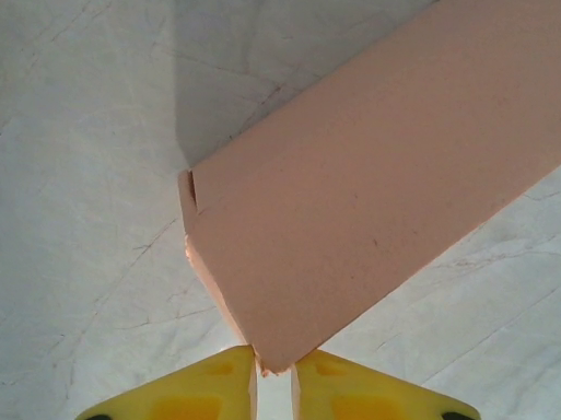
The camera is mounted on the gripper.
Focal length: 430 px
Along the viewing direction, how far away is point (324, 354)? 8.4cm
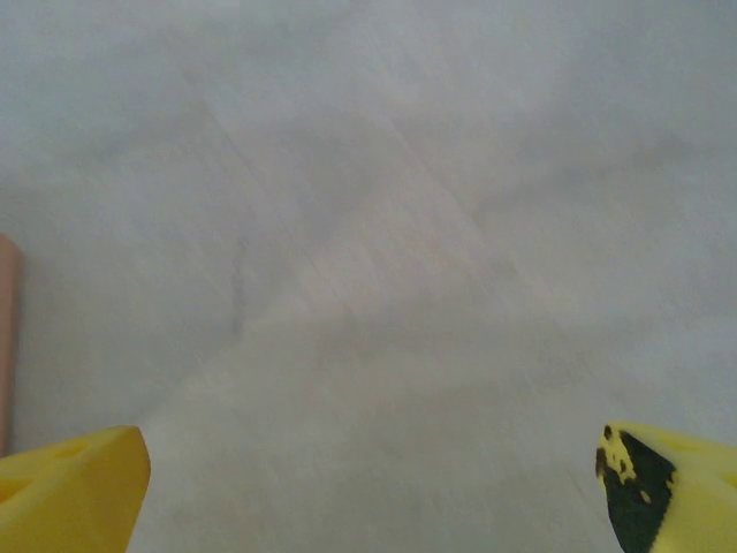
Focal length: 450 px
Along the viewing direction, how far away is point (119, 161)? 17.7cm
